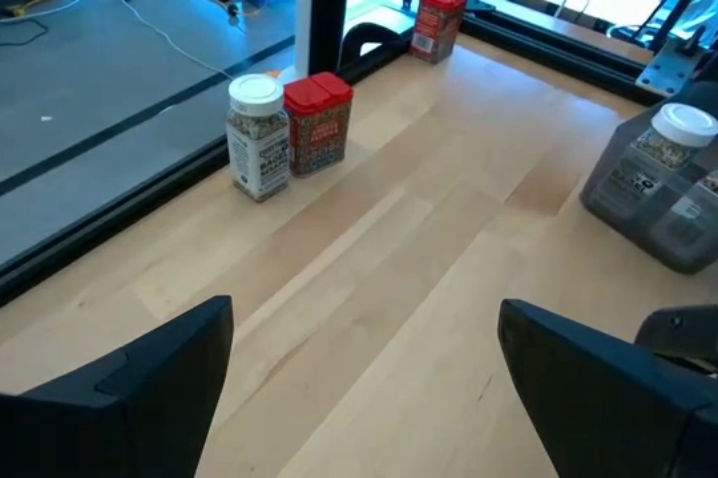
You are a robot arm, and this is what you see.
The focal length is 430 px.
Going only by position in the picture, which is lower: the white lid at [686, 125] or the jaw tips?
The jaw tips
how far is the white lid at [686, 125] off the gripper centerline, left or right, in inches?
Right: 11in
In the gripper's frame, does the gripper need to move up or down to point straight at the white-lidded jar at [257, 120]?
Up
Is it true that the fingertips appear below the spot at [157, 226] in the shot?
Yes
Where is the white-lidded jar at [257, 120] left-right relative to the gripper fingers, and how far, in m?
Left: 0.06m
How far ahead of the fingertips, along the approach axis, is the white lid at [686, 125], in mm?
262mm
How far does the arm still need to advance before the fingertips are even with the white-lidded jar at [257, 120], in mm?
269mm
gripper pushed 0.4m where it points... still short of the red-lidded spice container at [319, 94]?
No
